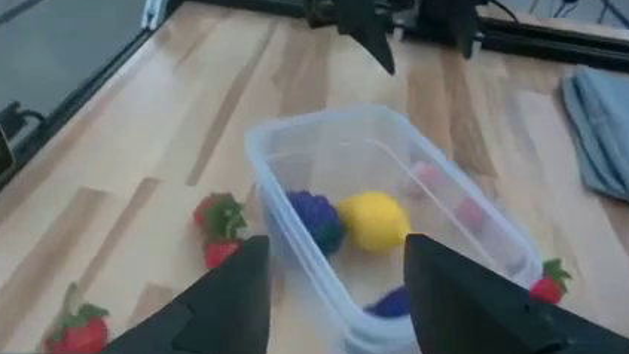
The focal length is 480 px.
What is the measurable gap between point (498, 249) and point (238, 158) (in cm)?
23.0

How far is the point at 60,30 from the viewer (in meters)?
2.34

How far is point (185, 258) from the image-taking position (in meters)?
0.33

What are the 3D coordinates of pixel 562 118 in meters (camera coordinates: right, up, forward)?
(0.280, 0.067, 0.556)

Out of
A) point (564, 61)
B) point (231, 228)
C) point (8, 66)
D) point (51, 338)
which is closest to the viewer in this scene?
point (51, 338)

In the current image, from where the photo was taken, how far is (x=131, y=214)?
357 millimetres

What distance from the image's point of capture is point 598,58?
0.67 meters

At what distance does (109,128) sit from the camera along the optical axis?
43.2 cm

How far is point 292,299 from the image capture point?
32.0cm

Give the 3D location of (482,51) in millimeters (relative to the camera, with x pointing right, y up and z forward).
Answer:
(231, 174, 674)

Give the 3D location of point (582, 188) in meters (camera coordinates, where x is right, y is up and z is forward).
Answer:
(0.248, -0.010, 0.458)

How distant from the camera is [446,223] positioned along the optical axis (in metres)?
0.32

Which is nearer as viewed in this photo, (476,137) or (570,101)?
(476,137)

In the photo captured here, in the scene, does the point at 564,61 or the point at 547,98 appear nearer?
the point at 547,98

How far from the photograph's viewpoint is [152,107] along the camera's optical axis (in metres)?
0.47

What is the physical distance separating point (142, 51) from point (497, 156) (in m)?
0.41

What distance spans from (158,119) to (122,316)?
0.21 meters

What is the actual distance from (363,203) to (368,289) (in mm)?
59

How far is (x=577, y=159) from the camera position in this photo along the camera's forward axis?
49.1 cm

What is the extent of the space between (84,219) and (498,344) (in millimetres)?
340

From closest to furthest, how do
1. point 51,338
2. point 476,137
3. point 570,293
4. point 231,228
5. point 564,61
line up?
point 51,338 < point 231,228 < point 570,293 < point 476,137 < point 564,61

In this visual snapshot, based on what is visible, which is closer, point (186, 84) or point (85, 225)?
point (85, 225)

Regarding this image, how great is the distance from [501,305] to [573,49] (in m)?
0.71
